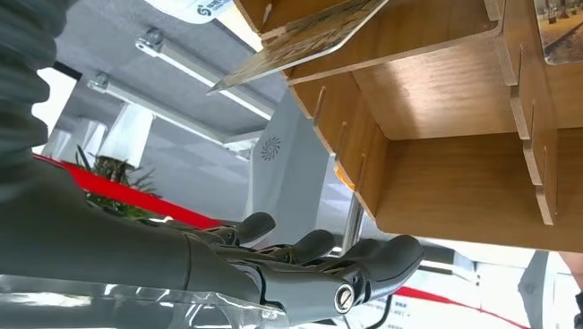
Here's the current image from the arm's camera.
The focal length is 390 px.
<question>Find the distance between the spot at pixel (418,310) and the camera.</question>
<answer>Roughly 5.19 m from the viewpoint.</answer>
<question>Which is further into the scene, the spot at pixel (458,267) or the spot at pixel (388,12)?</question>
<answer>It's the spot at pixel (458,267).</answer>
<question>Estimate the distance from the camera to the spot at pixel (534,275).</question>
<answer>3.06 m or so.</answer>
<question>I'd like the distance from the camera to the spot at pixel (567,133).</question>
<answer>It's roughly 0.19 m from the lens.</answer>
